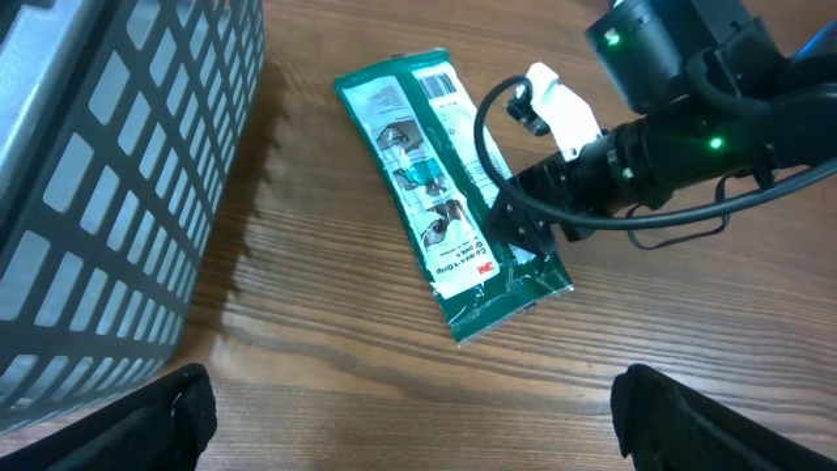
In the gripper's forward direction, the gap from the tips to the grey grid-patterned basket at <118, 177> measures 0.112 m.
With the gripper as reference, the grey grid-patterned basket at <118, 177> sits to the left.
